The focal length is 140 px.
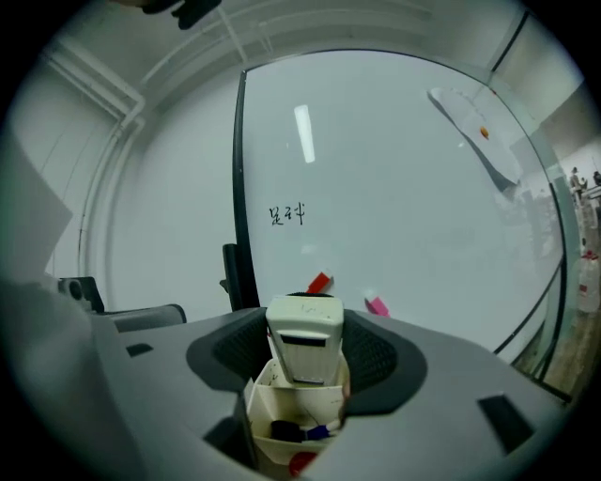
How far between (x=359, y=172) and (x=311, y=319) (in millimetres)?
185

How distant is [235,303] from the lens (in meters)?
0.171

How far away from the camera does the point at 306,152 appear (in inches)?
7.54

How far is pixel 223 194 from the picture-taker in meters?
0.426

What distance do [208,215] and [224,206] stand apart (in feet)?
0.252

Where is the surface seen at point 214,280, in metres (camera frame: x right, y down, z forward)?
(-0.279, 0.124, 0.393)

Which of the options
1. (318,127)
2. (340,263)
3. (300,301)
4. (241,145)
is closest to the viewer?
(300,301)

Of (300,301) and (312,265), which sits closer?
(300,301)

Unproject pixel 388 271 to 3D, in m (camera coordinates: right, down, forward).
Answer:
(0.101, 0.037, 0.153)

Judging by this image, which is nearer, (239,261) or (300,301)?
(300,301)

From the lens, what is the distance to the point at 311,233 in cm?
17.5

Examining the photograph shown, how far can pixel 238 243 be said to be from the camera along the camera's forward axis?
19.0 centimetres

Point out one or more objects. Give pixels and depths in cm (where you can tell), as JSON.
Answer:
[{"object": "open white whiteboard box", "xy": [287, 426]}, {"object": "white eraser", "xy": [303, 342], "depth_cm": 8.1}]

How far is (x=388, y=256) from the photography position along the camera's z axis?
0.156 m

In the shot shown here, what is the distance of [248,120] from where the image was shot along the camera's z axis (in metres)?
0.223

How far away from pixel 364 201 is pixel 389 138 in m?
0.124

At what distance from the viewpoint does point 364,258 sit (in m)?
0.161

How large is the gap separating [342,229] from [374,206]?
0.052 m
